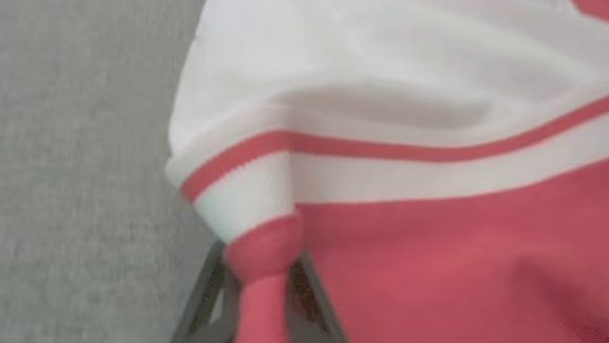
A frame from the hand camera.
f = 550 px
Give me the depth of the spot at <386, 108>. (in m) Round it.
0.12 metres
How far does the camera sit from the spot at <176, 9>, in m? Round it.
0.21 metres
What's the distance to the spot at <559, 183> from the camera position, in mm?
119 millimetres
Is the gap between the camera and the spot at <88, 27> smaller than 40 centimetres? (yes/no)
Yes
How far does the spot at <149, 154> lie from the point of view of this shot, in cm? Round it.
15 centimetres
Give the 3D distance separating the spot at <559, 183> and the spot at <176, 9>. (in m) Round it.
0.15 metres
